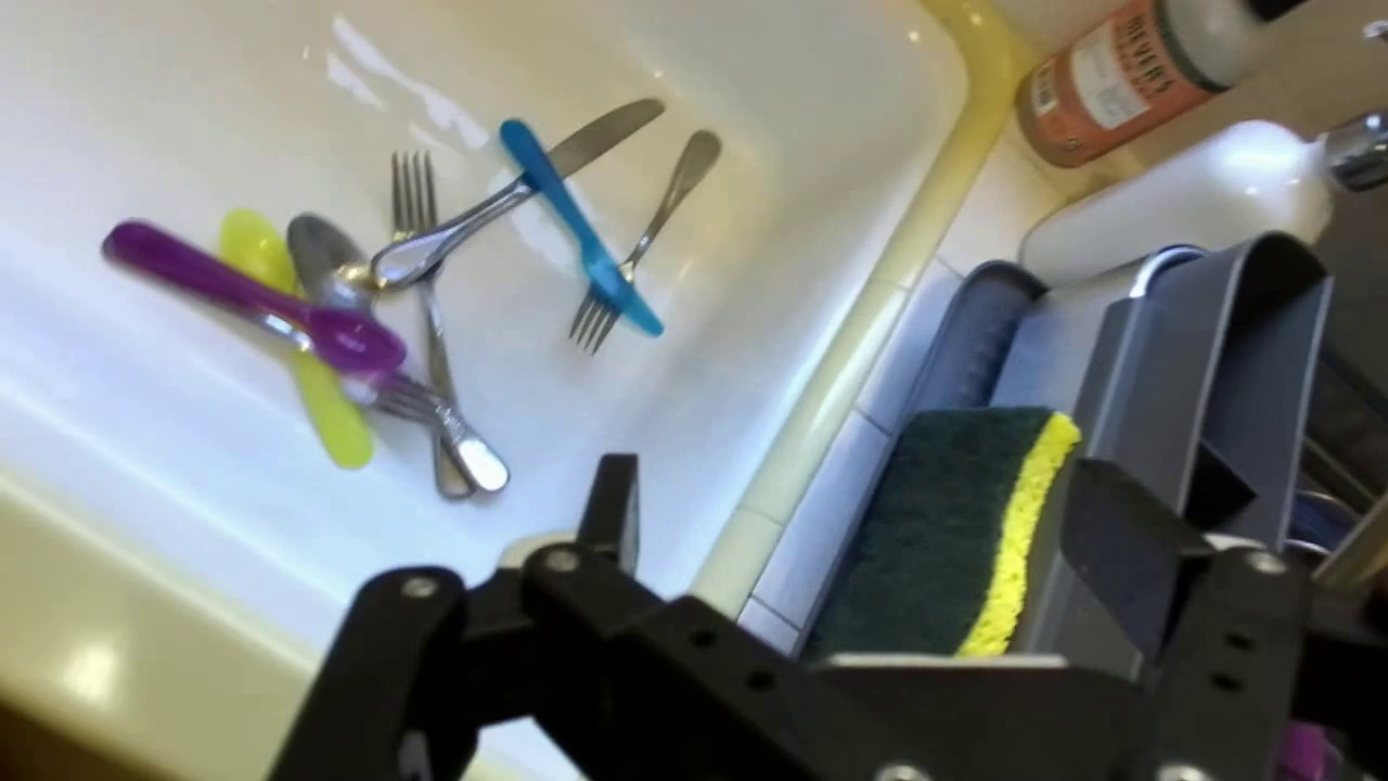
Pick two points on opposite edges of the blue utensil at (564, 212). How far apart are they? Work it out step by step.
True span ≈ 16.5 cm
Edge pixels: (504, 123), (644, 331)
Apparent span = sqrt((644 - 504)^2 + (331 - 123)^2) = 251 px
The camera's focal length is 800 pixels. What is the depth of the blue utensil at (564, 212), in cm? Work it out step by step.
Depth = focal length * true span / apparent span = 800 * 16.5 / 251 = 52.6 cm
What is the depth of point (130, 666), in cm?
25.0
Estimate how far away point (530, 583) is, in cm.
11.0
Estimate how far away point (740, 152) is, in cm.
59.9
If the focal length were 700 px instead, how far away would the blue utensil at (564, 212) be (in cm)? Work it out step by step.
Depth = focal length * true span / apparent span = 700 * 16.5 / 251 = 46.0 cm
